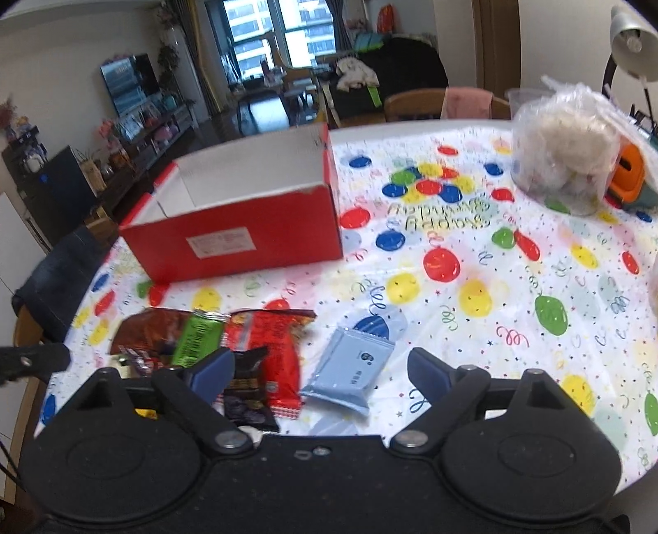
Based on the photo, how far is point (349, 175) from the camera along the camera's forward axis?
1.699 feet

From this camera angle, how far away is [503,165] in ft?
1.528

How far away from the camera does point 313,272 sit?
1.204 ft

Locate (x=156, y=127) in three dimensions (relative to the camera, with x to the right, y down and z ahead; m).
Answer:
(-2.052, -1.879, 3.047)

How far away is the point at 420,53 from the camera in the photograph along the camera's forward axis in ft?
5.013

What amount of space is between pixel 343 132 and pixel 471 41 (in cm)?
186.9

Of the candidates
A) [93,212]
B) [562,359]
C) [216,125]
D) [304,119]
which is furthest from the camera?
[216,125]

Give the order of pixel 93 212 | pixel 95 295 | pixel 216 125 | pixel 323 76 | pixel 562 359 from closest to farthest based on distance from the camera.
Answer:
1. pixel 562 359
2. pixel 95 295
3. pixel 93 212
4. pixel 323 76
5. pixel 216 125

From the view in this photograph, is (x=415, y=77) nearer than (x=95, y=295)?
No

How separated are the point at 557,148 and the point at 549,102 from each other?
0.259 ft

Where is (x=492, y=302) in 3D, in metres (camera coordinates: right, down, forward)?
(0.178, 0.024, 0.288)

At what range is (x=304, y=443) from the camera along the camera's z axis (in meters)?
0.057

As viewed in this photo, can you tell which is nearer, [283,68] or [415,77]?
[415,77]

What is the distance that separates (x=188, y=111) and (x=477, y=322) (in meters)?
4.811

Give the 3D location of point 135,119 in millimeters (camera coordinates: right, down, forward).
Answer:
(-2322, -1994, 2899)

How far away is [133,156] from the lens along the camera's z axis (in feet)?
8.522

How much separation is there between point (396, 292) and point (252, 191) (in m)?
0.339

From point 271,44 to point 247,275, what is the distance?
4.827 meters

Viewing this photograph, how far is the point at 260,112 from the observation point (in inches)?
145.66

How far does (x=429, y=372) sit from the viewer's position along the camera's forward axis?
10.6cm

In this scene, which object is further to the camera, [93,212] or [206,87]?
[206,87]

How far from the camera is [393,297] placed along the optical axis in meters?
0.321

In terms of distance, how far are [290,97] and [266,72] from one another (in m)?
0.503
